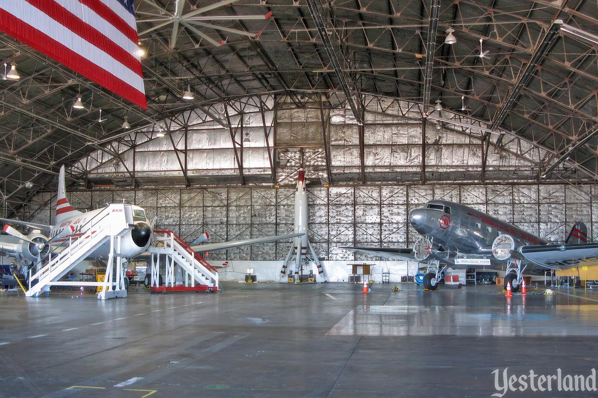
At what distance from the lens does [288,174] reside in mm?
46625

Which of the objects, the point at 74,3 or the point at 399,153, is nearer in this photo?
the point at 74,3

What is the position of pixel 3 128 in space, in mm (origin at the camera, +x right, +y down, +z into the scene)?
(-23895, -5682, 38750)

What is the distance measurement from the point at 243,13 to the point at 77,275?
26.1 meters

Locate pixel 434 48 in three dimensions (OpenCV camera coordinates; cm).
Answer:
(796, -881, 2805)

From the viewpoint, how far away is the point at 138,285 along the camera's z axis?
120ft

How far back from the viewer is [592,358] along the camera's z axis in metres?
8.00

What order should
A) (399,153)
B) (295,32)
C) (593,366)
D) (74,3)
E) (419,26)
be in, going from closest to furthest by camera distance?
(593,366)
(74,3)
(419,26)
(295,32)
(399,153)

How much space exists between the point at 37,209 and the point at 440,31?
41896 millimetres

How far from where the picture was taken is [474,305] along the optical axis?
62.1 feet

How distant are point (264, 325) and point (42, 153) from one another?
39.7 meters

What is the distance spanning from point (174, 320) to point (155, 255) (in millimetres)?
18622

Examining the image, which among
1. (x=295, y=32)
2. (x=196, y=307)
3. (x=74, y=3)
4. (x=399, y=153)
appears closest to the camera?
(x=74, y=3)

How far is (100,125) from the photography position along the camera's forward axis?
146 ft

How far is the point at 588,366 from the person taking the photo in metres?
7.38

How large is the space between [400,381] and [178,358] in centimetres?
384

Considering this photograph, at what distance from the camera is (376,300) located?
21.6 meters

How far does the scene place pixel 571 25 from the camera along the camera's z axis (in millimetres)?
24125

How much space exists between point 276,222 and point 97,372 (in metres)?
39.2

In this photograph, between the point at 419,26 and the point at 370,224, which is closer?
the point at 419,26

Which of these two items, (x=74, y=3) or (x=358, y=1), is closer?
(x=74, y=3)

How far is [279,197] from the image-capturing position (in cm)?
4662

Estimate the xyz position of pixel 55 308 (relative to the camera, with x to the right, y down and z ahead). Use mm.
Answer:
(-9052, 4064, 17766)
